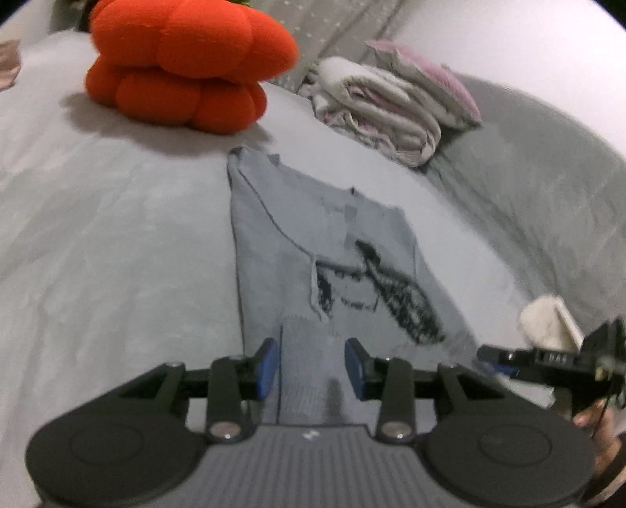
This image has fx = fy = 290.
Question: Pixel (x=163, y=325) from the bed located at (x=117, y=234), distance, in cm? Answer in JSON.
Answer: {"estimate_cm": 8.8}

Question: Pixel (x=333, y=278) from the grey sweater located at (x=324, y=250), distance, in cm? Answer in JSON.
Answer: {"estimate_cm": 4.1}

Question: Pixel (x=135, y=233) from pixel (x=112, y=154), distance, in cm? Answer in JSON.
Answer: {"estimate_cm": 14.0}

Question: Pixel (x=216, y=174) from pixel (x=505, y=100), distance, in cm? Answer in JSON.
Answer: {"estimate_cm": 124.2}

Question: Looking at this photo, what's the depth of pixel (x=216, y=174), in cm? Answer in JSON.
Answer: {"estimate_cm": 32.1}

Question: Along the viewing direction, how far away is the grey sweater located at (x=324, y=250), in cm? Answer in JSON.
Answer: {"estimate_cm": 30.5}

